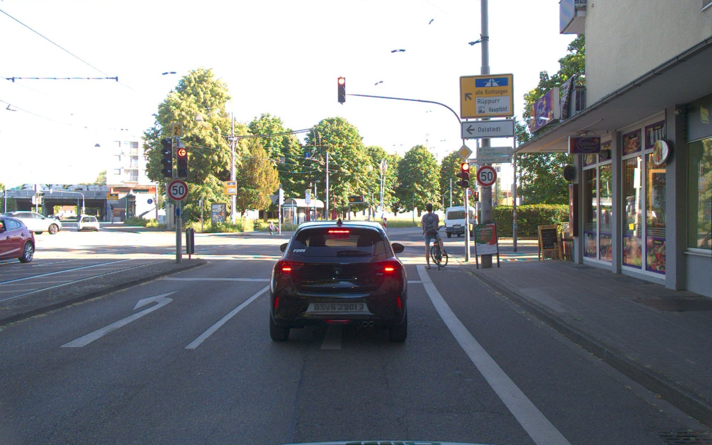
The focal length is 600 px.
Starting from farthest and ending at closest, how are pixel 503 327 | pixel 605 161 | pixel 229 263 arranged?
1. pixel 229 263
2. pixel 605 161
3. pixel 503 327

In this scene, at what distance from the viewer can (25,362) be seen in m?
6.18

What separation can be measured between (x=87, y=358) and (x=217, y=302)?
4.33 m

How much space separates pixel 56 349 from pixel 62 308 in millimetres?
3169

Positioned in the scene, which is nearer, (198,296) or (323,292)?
(323,292)

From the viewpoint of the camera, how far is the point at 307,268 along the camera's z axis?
23.1 ft

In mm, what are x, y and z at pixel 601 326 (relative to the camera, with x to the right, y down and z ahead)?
(3073, 1312, 7675)

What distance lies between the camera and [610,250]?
14.6 m

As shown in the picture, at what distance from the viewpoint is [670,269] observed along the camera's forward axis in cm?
1103

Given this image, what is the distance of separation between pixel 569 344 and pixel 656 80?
406cm

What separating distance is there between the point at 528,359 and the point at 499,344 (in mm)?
806

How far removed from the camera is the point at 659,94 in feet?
32.1

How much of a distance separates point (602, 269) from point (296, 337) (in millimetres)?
9725

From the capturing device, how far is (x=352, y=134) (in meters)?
76.4

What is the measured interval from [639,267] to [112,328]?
10452mm

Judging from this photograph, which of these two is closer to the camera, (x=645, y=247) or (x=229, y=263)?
(x=645, y=247)

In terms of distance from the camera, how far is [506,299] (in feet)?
36.3

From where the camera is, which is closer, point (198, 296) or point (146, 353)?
point (146, 353)

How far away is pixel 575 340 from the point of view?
24.9 feet

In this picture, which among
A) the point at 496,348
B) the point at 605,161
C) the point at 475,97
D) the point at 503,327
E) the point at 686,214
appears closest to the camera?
the point at 496,348

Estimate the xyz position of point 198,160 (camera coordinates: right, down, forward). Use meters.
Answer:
(-16.13, -5.48, 58.98)

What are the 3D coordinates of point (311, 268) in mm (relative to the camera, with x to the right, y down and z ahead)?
(-586, 549, 6995)

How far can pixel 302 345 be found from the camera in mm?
6949
